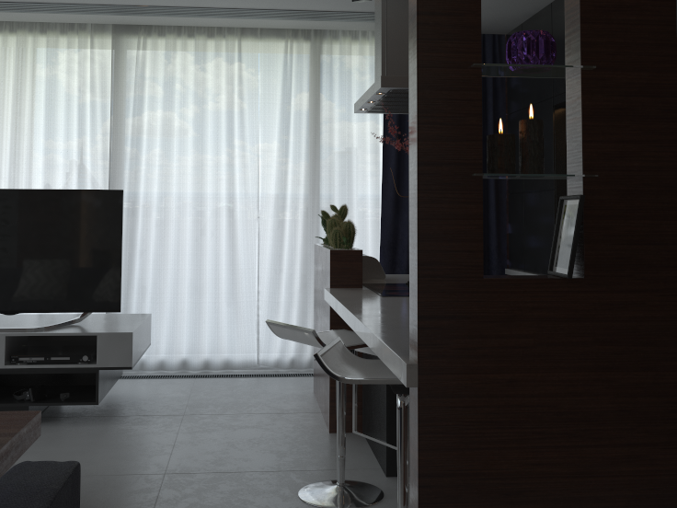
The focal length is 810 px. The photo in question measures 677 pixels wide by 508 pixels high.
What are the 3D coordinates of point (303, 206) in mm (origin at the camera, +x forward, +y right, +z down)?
(6156, -269, -360)

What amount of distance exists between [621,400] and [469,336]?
44 centimetres

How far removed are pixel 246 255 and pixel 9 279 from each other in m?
1.89

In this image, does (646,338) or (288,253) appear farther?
(288,253)

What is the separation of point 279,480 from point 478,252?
1.88m

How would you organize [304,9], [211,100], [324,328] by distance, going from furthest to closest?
1. [211,100]
2. [304,9]
3. [324,328]

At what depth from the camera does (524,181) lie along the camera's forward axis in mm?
5793

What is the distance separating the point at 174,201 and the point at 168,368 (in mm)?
1223

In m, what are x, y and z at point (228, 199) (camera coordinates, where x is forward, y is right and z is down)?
(6.02, -0.82, -0.41)

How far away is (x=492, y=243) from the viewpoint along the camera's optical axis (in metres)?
6.23

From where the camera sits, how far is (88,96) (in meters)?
5.95

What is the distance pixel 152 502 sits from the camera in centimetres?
336

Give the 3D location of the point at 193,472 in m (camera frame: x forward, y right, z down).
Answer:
(3.74, -0.65, 0.97)

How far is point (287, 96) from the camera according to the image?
6006mm

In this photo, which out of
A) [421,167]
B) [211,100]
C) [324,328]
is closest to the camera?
[421,167]

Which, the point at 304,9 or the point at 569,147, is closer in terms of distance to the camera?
the point at 569,147

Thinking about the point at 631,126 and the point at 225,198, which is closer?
the point at 631,126

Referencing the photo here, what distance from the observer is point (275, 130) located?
610 centimetres

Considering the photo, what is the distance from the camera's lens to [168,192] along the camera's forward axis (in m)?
5.99

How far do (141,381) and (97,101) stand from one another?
2064 mm

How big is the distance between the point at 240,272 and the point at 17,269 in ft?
6.05

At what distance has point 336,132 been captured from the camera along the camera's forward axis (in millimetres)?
6160

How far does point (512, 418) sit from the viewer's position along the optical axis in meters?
2.19
